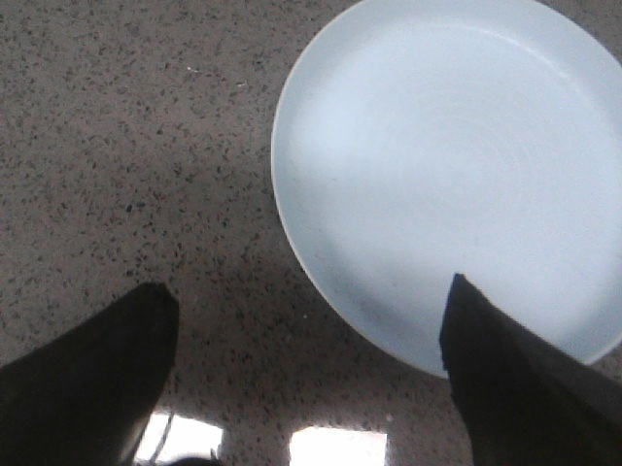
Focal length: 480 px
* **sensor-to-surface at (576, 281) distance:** 0.228 m
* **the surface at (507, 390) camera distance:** 0.084 m
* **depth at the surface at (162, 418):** 0.194 m
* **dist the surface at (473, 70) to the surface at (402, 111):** 0.044 m
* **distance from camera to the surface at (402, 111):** 0.240 m
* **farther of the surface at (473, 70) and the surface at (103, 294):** the surface at (473, 70)
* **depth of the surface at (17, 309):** 0.199 m
